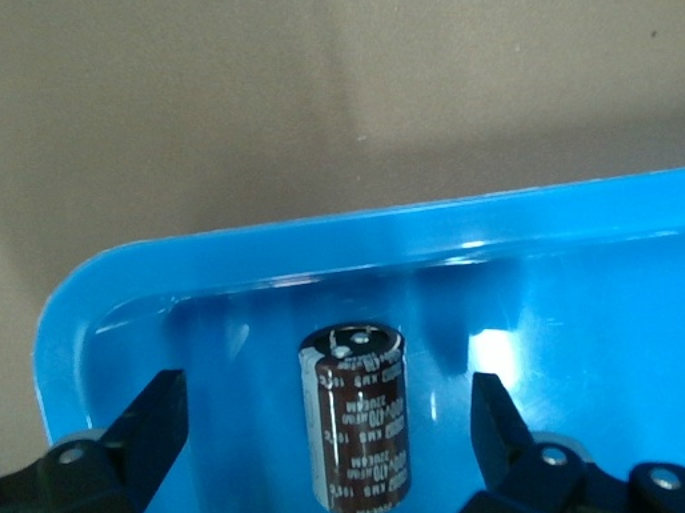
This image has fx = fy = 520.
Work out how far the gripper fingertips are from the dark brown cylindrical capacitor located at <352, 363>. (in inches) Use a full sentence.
Right now, the dark brown cylindrical capacitor located at <352, 363> is 1.4 inches from the gripper tips.
